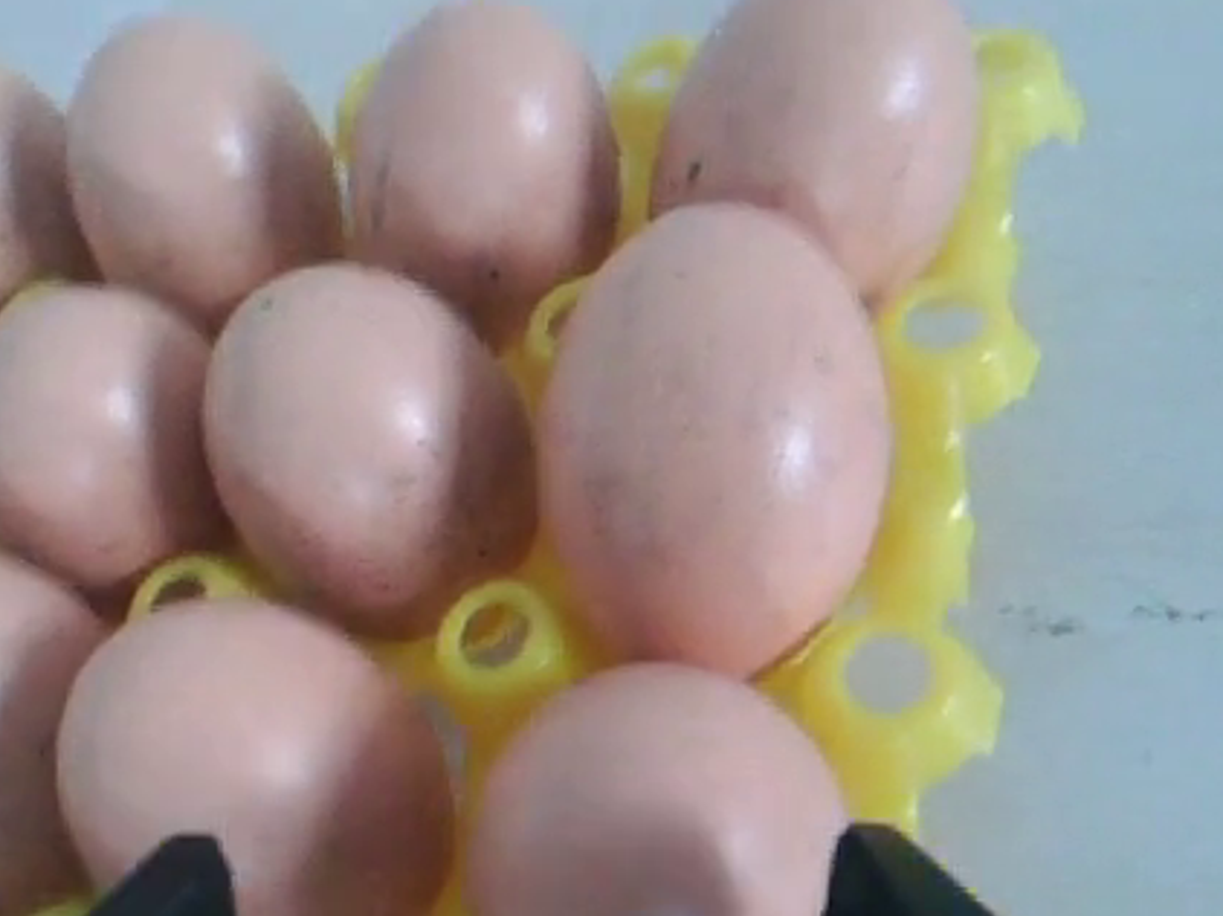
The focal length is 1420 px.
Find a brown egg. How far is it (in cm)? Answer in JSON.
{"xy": [714, 442], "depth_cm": 15.5}
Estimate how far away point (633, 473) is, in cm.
15.8
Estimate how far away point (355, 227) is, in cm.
21.1
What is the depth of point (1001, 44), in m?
0.20
